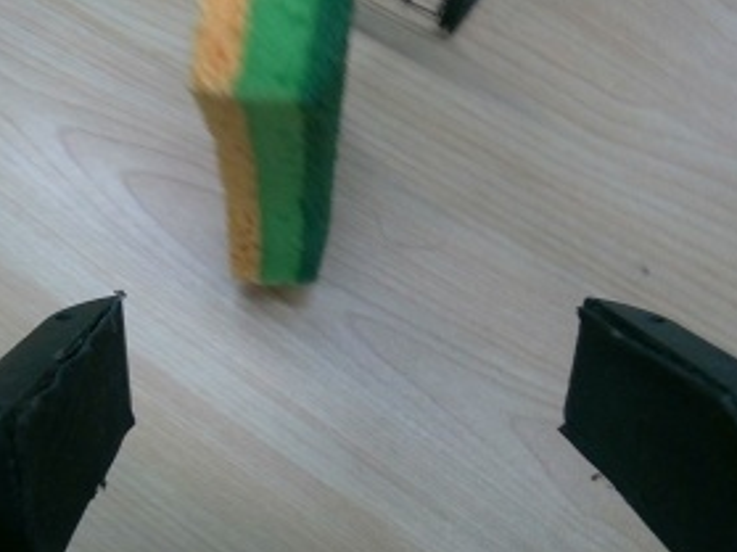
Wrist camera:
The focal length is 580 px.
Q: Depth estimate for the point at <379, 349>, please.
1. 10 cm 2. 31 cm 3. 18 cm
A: 3
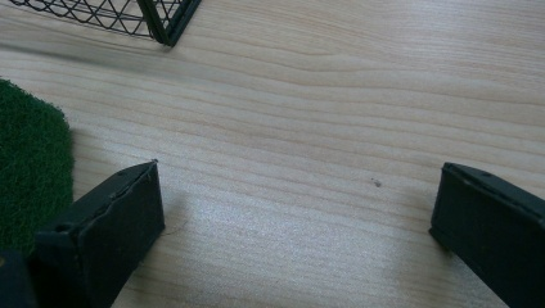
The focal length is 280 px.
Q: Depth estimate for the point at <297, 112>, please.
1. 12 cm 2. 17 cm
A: 1
